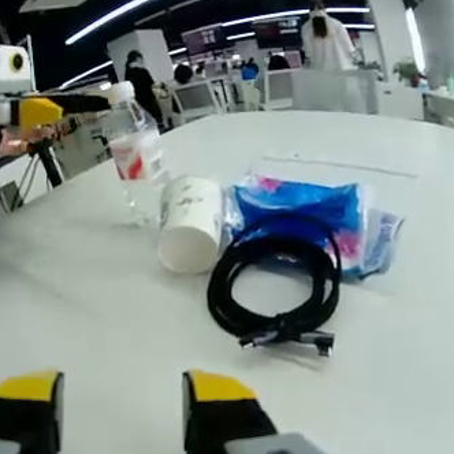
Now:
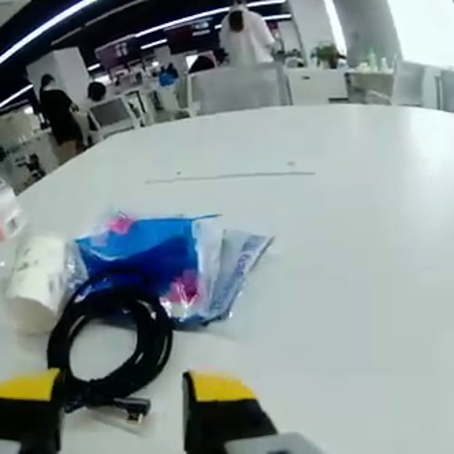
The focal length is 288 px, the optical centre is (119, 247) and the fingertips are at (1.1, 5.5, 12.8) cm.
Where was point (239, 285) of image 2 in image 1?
[389, 248]
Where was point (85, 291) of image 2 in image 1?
[247, 236]
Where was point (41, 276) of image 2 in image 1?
[208, 213]
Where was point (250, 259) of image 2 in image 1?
[392, 230]
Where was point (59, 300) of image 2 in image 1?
[219, 240]
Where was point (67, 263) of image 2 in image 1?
[225, 207]
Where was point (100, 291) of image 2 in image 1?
[266, 236]
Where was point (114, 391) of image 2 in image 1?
[300, 327]
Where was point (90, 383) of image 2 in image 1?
[278, 317]
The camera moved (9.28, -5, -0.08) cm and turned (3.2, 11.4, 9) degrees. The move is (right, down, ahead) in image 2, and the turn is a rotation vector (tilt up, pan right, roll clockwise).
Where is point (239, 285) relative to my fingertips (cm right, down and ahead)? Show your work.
In image 1: (389, 248)
Lens distortion: too large to triangulate
Depth ~ 19.8 cm
Right of the camera ~ 8.9 cm
Down from the camera ~ 2.8 cm
Offset = (right, down, depth) - fingertips = (8.9, 2.8, 19.8) - (1.1, 5.5, 12.8) = (7.8, -2.7, 7.0) cm
Would the fingertips close on that exact spot? no
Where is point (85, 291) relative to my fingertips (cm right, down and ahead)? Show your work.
In image 1: (247, 236)
Lens distortion: too large to triangulate
Depth ~ 26.3 cm
Right of the camera = (x - centre x) * depth / focal length = (85 - 119) * 26.3 / 288 = -3.1 cm
Down from the camera = (y - centre y) * depth / focal length = (291 - 247) * 26.3 / 288 = 4.0 cm
Offset = (right, down, depth) - fingertips = (-3.1, 4.0, 26.3) - (1.1, 5.5, 12.8) = (-4.2, -1.5, 13.5) cm
Would the fingertips close on that exact spot? no
